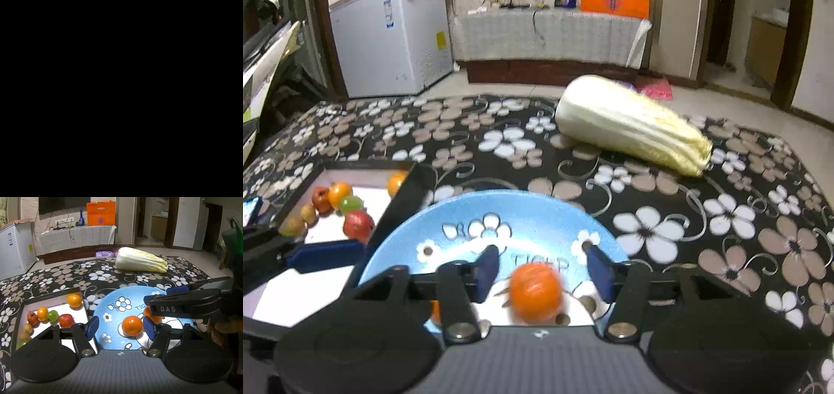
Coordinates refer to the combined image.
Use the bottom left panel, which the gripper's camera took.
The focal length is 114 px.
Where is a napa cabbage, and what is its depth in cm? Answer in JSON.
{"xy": [141, 260], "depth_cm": 39.1}
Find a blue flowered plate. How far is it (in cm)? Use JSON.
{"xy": [112, 303], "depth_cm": 26.5}
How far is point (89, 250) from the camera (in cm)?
163.1
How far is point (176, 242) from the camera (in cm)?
239.0
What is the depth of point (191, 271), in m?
0.476
